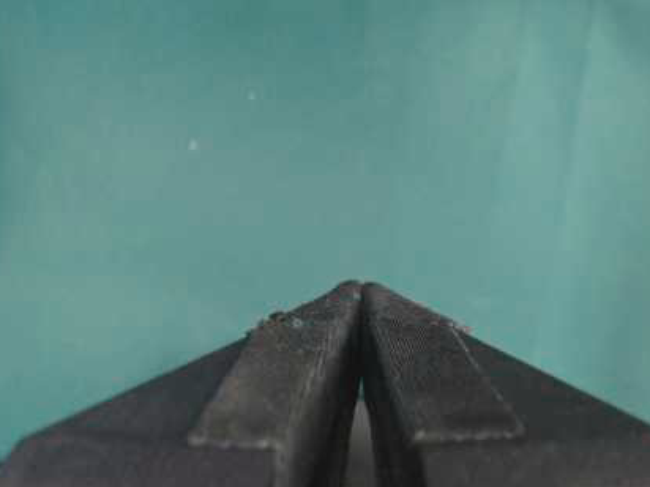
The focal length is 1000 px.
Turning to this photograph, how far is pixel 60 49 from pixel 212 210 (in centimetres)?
7.5

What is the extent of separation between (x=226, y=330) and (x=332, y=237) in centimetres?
5.0

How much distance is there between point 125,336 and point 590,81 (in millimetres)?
190

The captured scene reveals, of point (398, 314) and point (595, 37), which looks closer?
point (398, 314)

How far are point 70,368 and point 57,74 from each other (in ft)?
0.331

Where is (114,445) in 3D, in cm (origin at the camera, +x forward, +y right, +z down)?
(5.5, -1.2, 1.1)

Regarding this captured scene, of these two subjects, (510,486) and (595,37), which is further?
(595,37)

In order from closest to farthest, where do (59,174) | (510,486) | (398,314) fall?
(510,486) → (398,314) → (59,174)

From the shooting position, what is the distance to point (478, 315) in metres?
0.360

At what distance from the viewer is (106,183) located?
347mm

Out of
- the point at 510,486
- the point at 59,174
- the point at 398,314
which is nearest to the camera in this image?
the point at 510,486

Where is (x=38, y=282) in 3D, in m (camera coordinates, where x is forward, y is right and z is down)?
(0.345, -0.098, 0.014)

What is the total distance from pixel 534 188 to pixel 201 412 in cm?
31.2

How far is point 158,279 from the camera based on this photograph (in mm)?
350

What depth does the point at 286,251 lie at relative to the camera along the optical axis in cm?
35.4

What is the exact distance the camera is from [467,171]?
0.359 meters

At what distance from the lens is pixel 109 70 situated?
34.9 cm

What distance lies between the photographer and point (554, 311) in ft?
1.191

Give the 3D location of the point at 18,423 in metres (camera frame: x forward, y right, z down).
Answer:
(0.349, -0.106, 0.062)

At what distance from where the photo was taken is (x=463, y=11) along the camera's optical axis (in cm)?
36.1

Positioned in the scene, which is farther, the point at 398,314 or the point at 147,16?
the point at 147,16

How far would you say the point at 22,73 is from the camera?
34.6 cm

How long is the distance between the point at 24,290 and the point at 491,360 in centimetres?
29.2
